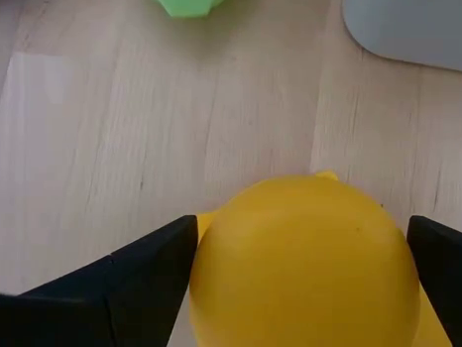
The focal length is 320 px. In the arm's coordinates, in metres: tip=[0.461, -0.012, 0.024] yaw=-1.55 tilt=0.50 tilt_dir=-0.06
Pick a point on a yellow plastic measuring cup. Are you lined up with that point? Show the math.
Yellow plastic measuring cup: pixel (305, 258)
Where the gripper would land: (301, 227)
Error right in the picture ≈ -0.001 m
Error up in the picture ≈ -0.008 m
Picture right, in the arm's axes = (cos(yaw), sin(yaw)) = (cos(-1.55), sin(-1.55)) = (0.021, -1.000)
Picture up, in the arm's axes = (-sin(yaw), cos(yaw)) = (1.000, 0.021)
Move = error right * picture right + error up * picture up = -0.001 * (0.021, -1.000) + (-0.008) * (1.000, 0.021) = (-0.008, 0.001) m
New position = tip + move = (0.461, -0.012) + (-0.008, 0.001) = (0.453, -0.011) m
Length of the move = sqrt((-0.008)^2 + 0.001^2) = 0.008 m
Lined up (within 0.02 m)? 0.008 < 0.02, so yes
